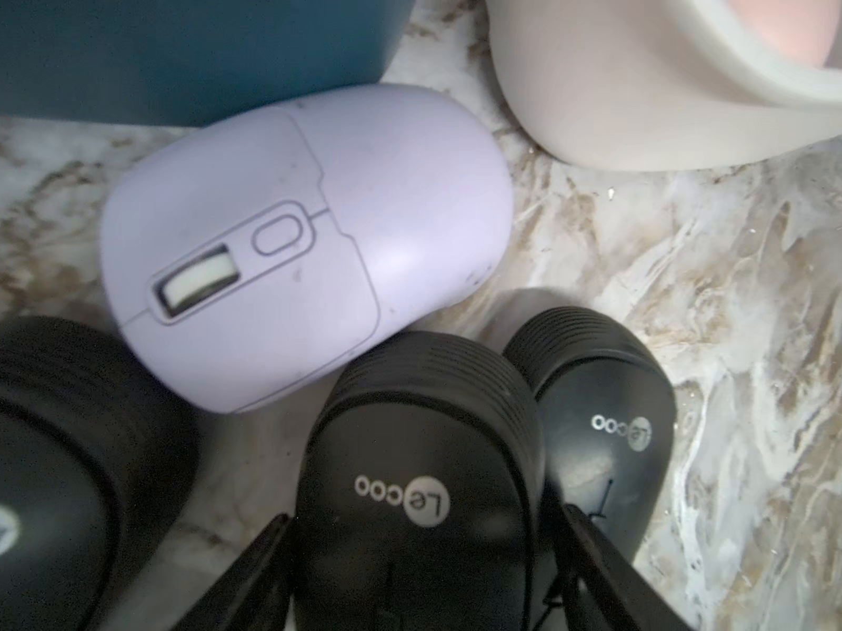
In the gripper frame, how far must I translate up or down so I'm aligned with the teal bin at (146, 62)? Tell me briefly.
10.0 cm up.
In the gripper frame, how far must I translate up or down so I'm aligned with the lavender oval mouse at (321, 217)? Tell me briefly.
7.4 cm up.
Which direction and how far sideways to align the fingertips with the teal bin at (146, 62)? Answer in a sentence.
It's 5.3 cm to the left.
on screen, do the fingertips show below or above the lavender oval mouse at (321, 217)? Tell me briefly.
The fingertips appear below the lavender oval mouse at (321, 217) in the photo.
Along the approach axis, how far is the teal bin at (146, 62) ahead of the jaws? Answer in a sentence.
I'd say 2.0 cm.
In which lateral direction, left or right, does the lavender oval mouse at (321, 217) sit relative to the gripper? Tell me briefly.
Left, that's it.
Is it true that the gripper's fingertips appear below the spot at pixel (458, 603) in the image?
No.
